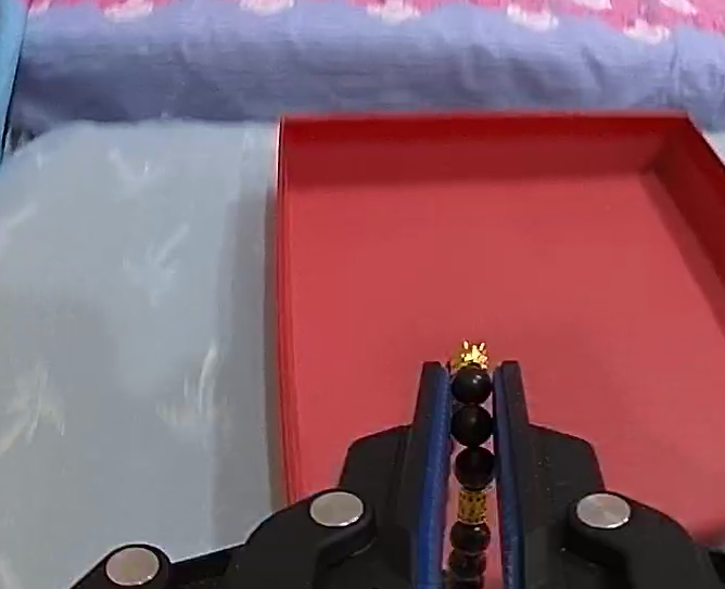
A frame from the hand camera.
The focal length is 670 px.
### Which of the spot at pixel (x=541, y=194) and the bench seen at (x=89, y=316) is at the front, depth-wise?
The bench seen at (x=89, y=316)

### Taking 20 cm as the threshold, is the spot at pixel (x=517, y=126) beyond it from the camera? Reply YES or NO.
YES

